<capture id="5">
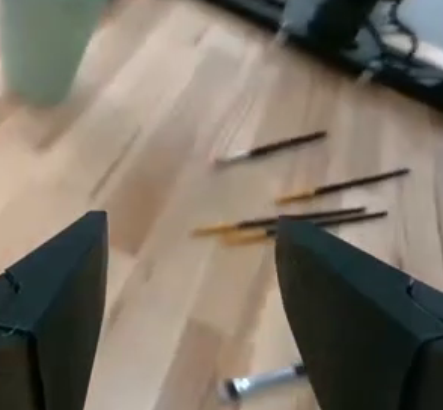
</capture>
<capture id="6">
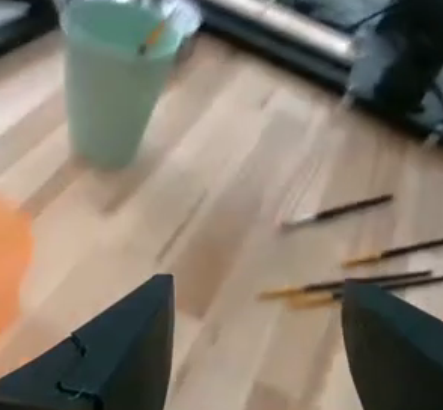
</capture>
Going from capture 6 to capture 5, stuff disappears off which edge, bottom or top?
top
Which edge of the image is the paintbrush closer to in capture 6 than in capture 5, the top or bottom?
bottom
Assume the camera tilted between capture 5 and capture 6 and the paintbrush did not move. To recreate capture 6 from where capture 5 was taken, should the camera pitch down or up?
up
